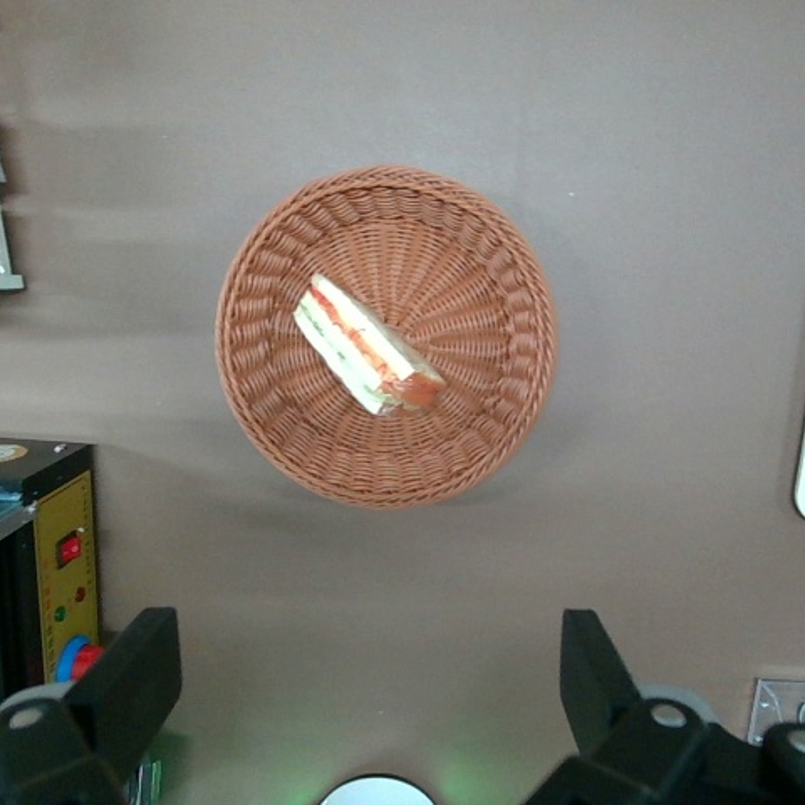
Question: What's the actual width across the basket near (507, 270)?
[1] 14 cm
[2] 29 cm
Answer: [2] 29 cm

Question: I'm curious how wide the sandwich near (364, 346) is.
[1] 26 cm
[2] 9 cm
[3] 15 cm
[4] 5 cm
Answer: [4] 5 cm

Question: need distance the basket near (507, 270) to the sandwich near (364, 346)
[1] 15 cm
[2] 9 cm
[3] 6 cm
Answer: [1] 15 cm

